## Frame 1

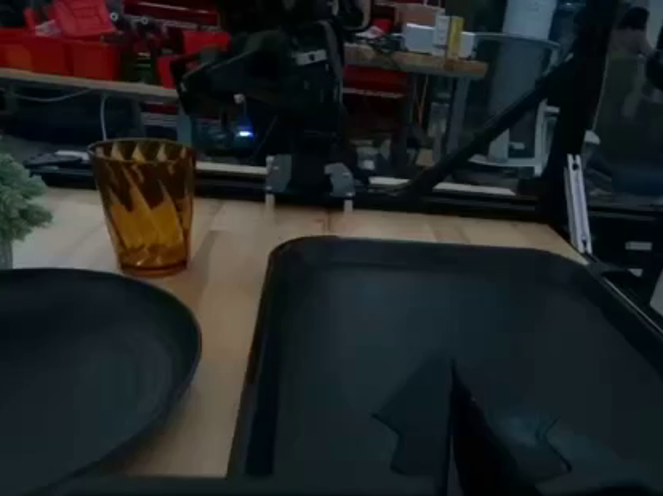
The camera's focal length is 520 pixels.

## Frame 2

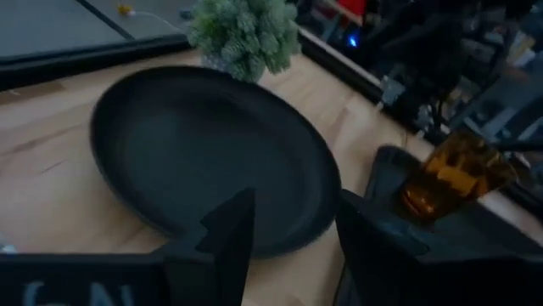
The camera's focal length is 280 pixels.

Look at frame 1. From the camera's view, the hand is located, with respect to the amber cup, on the right.
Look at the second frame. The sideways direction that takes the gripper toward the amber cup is right.
